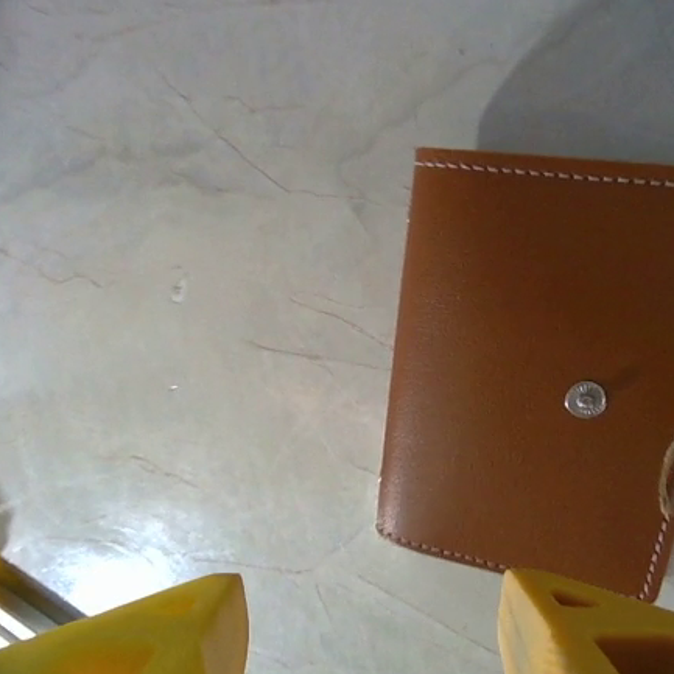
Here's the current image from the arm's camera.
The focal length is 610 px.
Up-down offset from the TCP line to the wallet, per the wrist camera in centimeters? Up 0.4 centimetres
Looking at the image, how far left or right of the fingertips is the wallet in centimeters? Right 4.6 centimetres
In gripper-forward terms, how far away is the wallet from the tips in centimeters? 5.7 centimetres
